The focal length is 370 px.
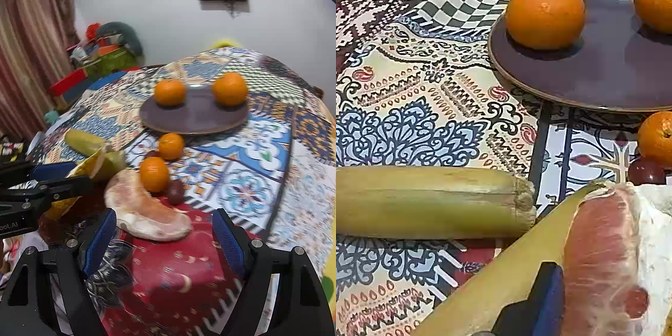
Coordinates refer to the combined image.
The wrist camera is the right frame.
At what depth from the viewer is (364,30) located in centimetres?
32.5

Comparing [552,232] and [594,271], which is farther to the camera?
[552,232]

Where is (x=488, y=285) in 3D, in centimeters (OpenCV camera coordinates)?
(-0.7, 4.3, 13.4)

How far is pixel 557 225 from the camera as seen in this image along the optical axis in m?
0.149

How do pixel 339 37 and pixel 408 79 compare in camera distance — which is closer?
pixel 408 79

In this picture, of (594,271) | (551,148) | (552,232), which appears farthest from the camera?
(551,148)

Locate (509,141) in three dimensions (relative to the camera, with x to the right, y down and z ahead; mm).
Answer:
(3, -16, 223)

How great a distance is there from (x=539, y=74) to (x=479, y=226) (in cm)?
12.9

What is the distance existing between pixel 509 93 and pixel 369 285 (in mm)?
150

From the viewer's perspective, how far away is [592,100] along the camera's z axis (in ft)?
0.740

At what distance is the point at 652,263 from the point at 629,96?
0.156 m

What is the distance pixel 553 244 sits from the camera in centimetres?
14.2

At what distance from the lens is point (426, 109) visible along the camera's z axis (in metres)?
0.244

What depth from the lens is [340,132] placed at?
22.7 cm

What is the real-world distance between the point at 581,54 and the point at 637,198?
0.604 feet

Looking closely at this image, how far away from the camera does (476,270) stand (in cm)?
16.9

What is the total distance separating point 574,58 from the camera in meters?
0.273
